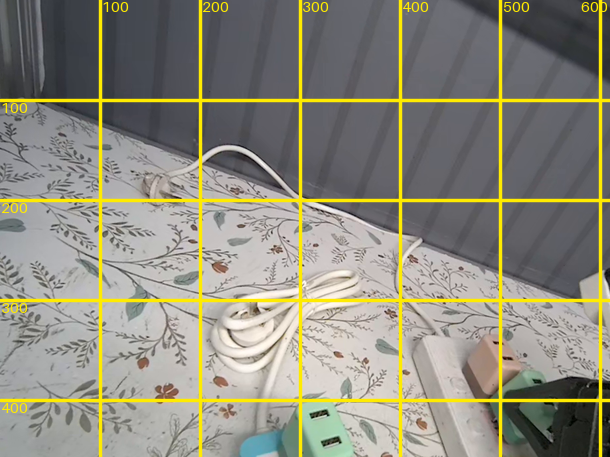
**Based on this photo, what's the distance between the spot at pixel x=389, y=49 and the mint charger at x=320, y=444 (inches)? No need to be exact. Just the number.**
18

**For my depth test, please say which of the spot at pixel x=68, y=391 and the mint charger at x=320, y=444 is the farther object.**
spot at pixel x=68, y=391

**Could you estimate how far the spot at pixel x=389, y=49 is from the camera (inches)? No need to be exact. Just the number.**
22

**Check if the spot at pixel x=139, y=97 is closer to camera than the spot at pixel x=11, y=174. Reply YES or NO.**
NO

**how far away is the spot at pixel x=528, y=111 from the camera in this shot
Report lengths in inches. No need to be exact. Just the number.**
22

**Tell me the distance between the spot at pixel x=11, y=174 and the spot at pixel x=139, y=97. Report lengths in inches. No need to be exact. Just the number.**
8

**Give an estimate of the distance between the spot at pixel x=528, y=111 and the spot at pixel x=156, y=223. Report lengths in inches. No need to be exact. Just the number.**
18

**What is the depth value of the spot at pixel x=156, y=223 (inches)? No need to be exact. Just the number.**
20

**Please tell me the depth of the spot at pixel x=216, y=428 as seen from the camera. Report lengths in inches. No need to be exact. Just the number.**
13

